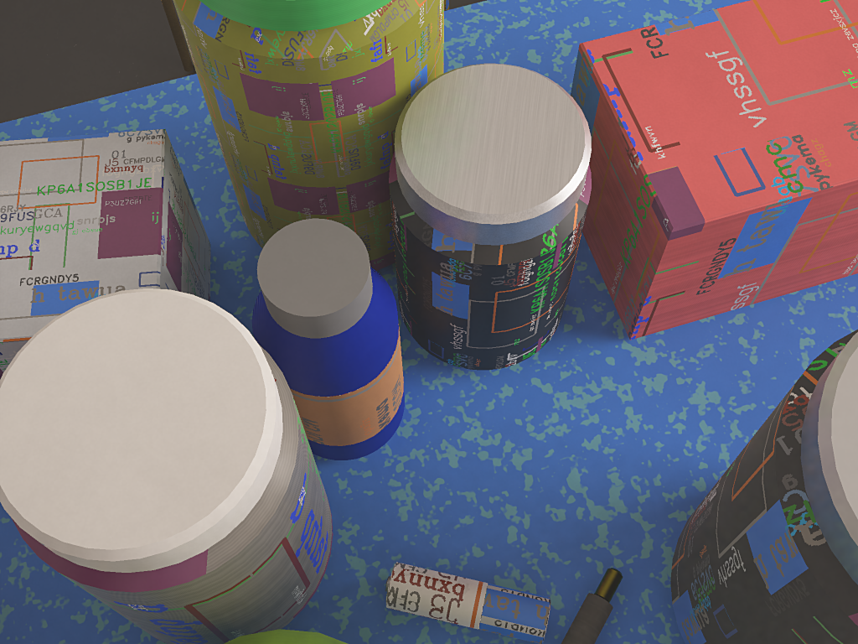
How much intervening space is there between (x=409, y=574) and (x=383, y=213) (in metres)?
0.118

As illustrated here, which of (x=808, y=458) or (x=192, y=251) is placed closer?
(x=808, y=458)

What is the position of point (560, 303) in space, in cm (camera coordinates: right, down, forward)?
(4.4, -0.6, 34.2)

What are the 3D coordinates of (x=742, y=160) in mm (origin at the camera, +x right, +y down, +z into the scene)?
(95, -49, 312)

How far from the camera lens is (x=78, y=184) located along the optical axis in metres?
0.315

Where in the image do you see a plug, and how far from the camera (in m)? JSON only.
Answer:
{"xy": [594, 610], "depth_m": 0.319}

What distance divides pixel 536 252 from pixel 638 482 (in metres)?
0.099

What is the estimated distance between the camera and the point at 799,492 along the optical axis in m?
0.217

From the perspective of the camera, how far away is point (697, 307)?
361 mm

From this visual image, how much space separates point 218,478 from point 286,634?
0.066m

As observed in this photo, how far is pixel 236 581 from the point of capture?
0.256 meters

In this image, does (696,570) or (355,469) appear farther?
(355,469)

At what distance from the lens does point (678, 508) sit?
34.2cm

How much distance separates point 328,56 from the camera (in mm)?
270

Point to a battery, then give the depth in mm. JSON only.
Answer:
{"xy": [467, 602], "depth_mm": 315}

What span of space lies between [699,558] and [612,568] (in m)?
0.043

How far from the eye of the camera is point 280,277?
0.272 metres

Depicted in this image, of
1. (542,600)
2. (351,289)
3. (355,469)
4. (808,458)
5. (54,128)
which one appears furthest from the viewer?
(54,128)

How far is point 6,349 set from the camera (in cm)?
29.6
